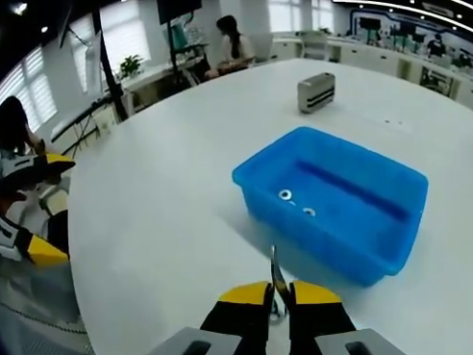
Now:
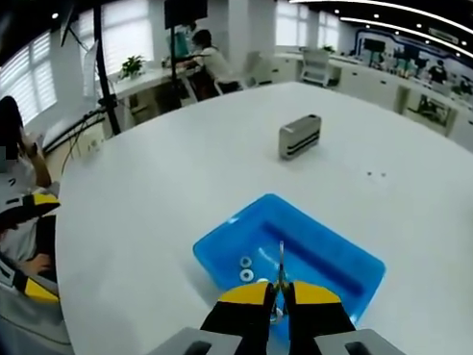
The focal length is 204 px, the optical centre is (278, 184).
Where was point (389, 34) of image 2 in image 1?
[384, 12]
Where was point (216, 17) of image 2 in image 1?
[208, 10]
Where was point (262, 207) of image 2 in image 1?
[297, 139]
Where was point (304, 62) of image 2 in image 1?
[302, 44]
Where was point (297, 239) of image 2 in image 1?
[334, 171]
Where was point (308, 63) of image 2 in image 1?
[306, 45]
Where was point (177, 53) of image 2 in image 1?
[176, 45]
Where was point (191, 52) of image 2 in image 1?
[190, 43]
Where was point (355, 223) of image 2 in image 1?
hidden
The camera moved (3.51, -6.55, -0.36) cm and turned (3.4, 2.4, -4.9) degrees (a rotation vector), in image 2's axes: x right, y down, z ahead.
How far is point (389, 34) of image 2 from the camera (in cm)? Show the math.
In image 1: (384, 12)
Lens distortion: too large to triangulate
Estimated depth ~ 406.0 cm
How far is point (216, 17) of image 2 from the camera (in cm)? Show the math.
In image 1: (208, 10)
Lens distortion: too large to triangulate
Estimated depth ~ 312.3 cm
